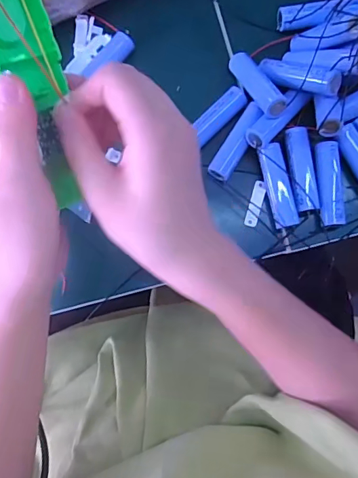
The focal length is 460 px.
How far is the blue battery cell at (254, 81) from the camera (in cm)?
35.3
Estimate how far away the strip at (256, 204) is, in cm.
36.0
